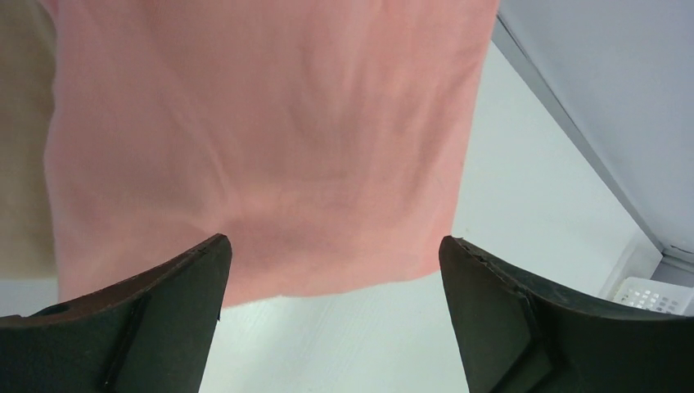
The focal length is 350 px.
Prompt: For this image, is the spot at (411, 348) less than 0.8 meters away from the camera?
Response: yes

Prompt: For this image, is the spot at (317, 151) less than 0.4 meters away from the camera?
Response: yes

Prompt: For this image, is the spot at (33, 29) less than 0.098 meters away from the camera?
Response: no

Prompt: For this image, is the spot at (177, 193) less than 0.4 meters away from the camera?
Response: yes

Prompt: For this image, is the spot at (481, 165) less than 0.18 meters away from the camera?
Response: no

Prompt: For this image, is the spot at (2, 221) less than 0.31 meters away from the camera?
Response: yes

